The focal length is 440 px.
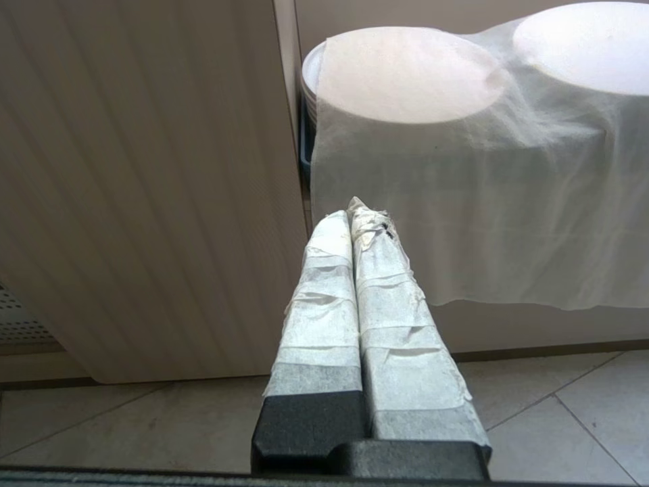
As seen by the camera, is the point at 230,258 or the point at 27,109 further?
the point at 230,258

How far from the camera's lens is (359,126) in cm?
44.1

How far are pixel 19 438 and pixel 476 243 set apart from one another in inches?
32.23

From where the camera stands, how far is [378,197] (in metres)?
0.47

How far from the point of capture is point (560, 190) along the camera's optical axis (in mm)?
462

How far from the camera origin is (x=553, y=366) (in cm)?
70.9

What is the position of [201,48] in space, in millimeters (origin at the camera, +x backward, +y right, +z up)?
(-343, -99, 156)

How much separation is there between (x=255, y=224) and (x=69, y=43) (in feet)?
0.77

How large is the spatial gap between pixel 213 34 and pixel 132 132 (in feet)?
0.41

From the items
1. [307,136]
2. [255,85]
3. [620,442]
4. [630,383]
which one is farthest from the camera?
[630,383]

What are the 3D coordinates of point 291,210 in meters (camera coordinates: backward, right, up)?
(-0.464, -0.036, 0.035)

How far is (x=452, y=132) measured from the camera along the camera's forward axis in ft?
1.43

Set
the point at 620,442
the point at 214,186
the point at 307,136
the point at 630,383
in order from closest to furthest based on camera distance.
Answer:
the point at 214,186
the point at 307,136
the point at 620,442
the point at 630,383

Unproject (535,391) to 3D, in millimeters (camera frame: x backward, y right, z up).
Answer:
(-681, 329, -231)

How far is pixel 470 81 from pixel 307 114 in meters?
0.19

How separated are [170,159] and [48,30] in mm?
139

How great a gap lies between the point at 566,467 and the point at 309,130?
571 mm

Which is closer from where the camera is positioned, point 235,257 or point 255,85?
point 255,85

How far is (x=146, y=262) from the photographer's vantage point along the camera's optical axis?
52.2cm

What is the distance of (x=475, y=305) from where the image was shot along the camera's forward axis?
0.61 m

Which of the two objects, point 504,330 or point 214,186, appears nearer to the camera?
point 214,186

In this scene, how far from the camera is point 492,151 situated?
1.435 ft

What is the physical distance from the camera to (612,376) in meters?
0.69
